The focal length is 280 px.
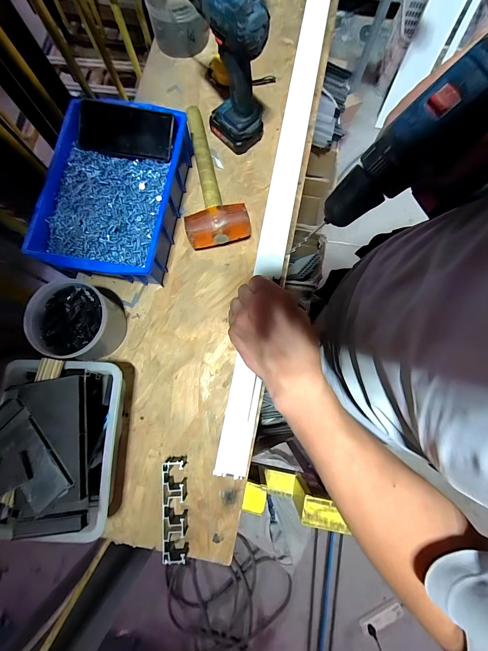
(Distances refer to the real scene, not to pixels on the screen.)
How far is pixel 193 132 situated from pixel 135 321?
0.366 metres

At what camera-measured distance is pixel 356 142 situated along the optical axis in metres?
1.540

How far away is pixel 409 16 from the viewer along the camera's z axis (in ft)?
4.773

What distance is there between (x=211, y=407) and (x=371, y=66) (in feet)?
7.294

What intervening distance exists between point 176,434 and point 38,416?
19.3cm

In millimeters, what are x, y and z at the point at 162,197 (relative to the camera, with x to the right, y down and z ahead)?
(-132, -209, 456)

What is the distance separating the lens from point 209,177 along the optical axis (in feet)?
1.634

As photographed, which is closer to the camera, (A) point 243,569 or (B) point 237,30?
(B) point 237,30

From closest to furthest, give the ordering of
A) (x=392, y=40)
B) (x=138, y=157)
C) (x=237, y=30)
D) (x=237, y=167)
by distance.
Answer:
(x=237, y=30)
(x=138, y=157)
(x=237, y=167)
(x=392, y=40)

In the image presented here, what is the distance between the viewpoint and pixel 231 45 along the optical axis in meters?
0.394

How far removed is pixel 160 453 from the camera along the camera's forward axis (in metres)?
0.454

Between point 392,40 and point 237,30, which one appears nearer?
point 237,30

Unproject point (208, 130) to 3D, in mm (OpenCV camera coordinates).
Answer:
(-71, -386, 557)

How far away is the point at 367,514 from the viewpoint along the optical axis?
9.68 inches

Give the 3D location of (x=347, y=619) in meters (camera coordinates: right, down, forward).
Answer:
(0.448, 1.275, 1.217)

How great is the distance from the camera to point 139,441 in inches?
18.04

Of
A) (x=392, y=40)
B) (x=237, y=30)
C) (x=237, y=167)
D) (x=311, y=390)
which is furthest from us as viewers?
(x=392, y=40)

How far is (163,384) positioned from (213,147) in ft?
1.535

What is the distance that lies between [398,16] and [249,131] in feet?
5.690

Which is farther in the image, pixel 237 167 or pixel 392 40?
pixel 392 40

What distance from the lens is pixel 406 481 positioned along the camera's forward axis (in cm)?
25.2

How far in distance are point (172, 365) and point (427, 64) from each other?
6.197 feet

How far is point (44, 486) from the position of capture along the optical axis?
0.341 meters
